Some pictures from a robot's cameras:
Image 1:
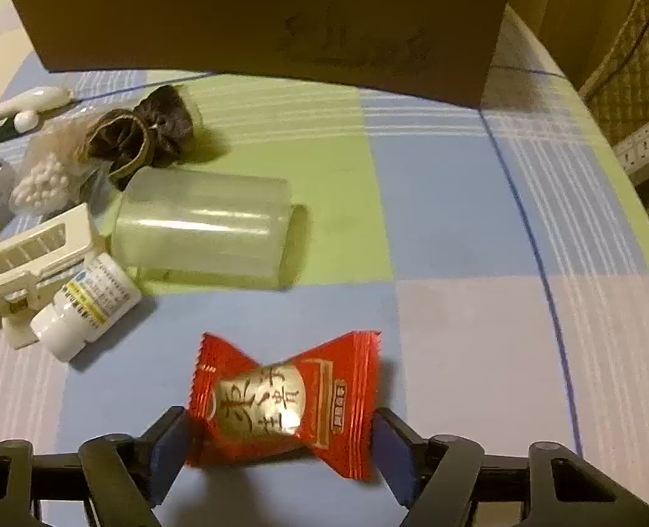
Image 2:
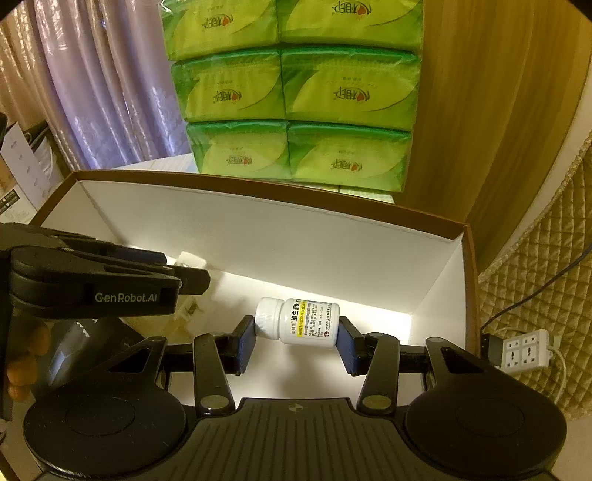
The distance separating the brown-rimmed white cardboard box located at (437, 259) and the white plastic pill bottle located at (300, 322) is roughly 9 centimeters.
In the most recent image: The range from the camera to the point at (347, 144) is 27 centimeters.
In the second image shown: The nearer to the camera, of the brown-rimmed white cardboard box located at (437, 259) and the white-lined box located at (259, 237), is the brown-rimmed white cardboard box.
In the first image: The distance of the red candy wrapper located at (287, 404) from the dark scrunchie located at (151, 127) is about 14 centimeters.
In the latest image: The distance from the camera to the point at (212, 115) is 27 centimeters.
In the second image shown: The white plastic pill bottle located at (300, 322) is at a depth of 12 centimeters.
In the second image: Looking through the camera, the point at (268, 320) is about 13 centimeters away.
